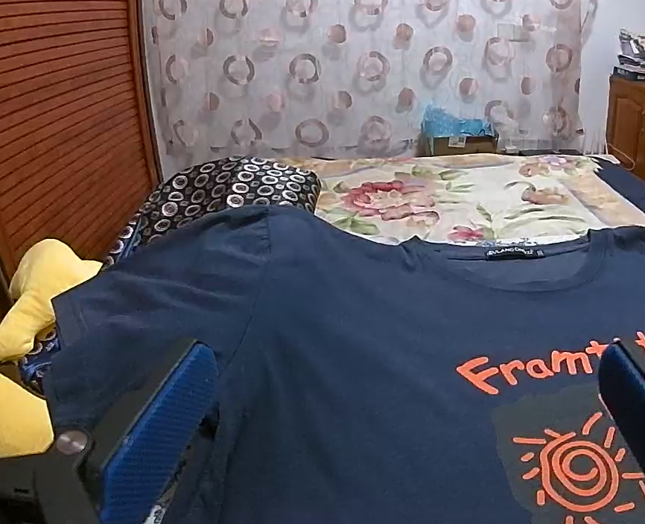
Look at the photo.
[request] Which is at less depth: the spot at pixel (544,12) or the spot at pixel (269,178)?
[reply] the spot at pixel (269,178)
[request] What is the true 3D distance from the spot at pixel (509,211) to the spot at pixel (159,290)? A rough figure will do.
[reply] approx. 1.03 meters
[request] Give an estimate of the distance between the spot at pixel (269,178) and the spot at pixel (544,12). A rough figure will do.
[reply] approx. 2.06 meters
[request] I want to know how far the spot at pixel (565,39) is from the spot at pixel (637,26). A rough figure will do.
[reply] approx. 0.50 meters
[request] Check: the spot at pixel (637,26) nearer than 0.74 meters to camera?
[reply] no
